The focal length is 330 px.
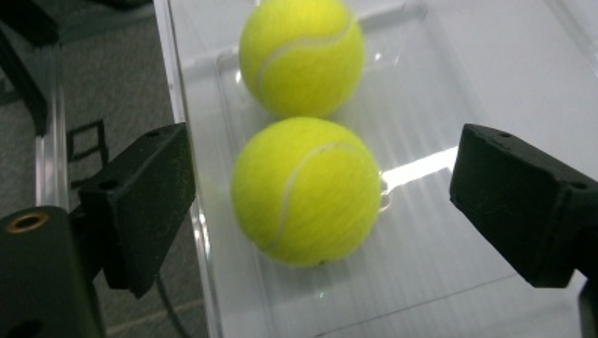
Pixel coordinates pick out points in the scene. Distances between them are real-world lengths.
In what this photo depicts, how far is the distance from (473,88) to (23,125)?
1.300 meters

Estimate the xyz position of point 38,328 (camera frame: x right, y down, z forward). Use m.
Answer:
(-0.038, 0.023, 0.048)

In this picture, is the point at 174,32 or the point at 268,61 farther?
the point at 174,32

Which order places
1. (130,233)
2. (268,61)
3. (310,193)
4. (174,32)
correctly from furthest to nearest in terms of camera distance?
(174,32) → (268,61) → (310,193) → (130,233)

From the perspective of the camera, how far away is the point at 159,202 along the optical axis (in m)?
0.082

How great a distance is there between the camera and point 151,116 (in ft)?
3.299

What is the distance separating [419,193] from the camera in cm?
18.4

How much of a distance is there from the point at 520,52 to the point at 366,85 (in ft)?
0.336

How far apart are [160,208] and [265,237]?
0.057 metres

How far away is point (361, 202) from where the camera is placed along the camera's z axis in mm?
134

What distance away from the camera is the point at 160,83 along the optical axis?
1.043 m

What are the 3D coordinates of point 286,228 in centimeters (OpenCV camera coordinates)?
(-0.5, 2.3, 12.7)

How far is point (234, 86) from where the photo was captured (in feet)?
0.722

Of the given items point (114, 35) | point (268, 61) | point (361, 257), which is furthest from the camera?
point (114, 35)

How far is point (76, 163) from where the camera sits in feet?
3.207

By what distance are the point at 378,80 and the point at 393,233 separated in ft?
0.321

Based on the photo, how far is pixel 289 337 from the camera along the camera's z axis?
0.167 meters

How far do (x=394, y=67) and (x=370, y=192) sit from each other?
113mm

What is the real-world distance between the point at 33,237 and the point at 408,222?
0.530 ft

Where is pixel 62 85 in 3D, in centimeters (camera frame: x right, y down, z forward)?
(-77.9, -27.6, 108.0)

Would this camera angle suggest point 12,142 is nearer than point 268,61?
No

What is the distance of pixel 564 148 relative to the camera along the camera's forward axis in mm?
186

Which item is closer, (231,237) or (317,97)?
(317,97)
